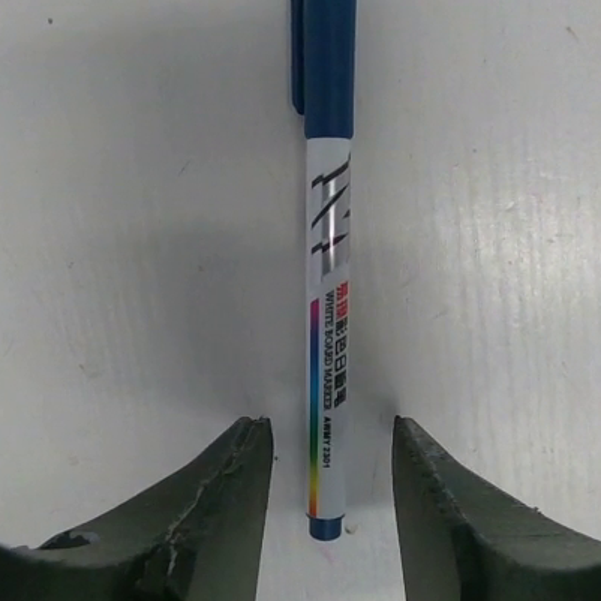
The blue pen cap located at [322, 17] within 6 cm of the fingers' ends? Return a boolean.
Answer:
false
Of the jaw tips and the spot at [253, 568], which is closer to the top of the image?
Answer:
the jaw tips
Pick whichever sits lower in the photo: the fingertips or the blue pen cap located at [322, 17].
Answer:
the fingertips
